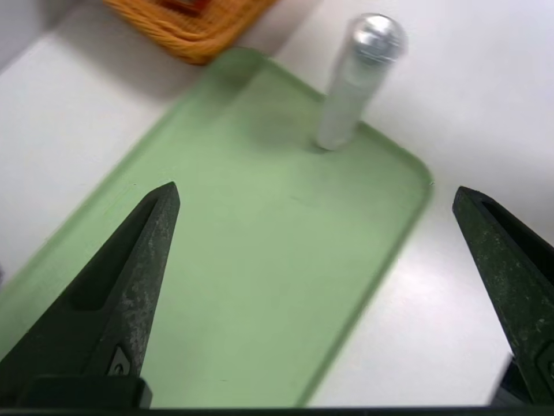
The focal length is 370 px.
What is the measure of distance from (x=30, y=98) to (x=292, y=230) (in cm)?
30.0

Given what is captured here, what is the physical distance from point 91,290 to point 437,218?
35.7 centimetres

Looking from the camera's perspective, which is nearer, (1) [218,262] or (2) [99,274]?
(2) [99,274]

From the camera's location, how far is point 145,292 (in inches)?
3.56

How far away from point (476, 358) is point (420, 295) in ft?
0.25

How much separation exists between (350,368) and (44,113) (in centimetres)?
38.8

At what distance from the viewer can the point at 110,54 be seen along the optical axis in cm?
40.3

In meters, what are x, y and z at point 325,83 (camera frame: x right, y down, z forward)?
(0.054, -0.137, 0.409)

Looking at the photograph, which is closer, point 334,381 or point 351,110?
point 351,110

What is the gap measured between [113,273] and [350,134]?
304 mm

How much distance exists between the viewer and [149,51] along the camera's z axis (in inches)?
15.99

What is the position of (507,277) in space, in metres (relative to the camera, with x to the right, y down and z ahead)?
(0.057, 0.017, 0.090)

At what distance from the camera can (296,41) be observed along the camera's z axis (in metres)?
0.42

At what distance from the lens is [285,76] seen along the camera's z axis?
15.90 inches

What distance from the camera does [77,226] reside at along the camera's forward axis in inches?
13.75

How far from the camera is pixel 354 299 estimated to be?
13.62 inches

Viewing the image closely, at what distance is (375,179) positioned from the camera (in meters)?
0.38

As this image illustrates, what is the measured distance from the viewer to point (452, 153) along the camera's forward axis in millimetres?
394

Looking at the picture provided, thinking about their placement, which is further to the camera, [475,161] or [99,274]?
[475,161]

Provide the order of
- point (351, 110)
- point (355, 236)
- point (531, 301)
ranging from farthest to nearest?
point (355, 236), point (351, 110), point (531, 301)

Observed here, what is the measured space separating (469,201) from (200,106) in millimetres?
330

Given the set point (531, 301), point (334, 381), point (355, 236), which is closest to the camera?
point (531, 301)

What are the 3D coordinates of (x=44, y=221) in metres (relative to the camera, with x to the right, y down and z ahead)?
(-0.217, 0.013, 0.351)
